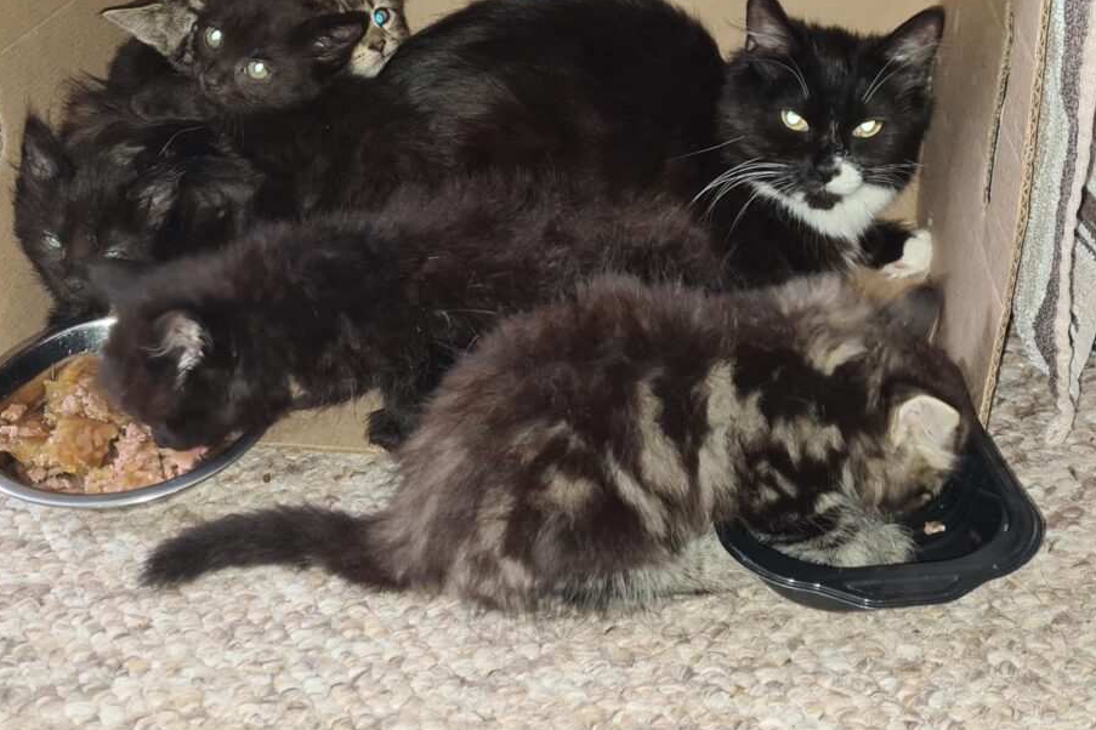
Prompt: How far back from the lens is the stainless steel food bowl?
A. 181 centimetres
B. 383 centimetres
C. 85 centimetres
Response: C.

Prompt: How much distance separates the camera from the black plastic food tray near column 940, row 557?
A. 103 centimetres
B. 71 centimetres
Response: B.

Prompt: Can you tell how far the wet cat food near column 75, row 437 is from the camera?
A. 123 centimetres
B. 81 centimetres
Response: B.

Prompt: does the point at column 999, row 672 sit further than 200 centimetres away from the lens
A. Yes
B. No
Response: B.

